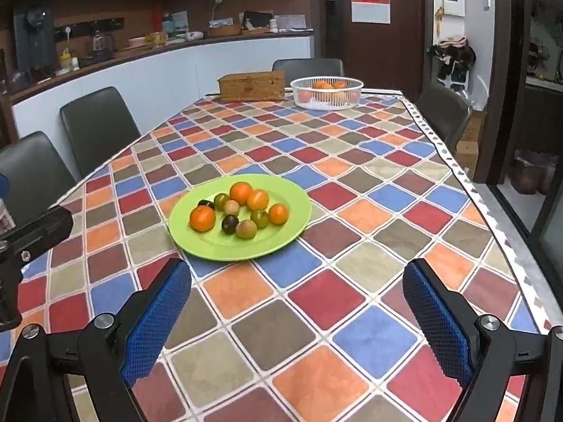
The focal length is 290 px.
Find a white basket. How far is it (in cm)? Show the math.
Position in the image: (327, 93)
Edge pixels: (292, 93), (361, 92)
Size in the image = √((361 - 292)² + (93 - 92)²) = 69 px
Real size ≈ 23.9 cm
Depth = focal length · real size / size in the image = 290 · 23.9 / 69 = 100.4 cm
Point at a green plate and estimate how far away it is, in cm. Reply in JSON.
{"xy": [288, 234], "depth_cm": 38.7}
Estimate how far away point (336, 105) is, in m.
0.957
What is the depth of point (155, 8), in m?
1.995
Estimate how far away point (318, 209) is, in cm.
46.9
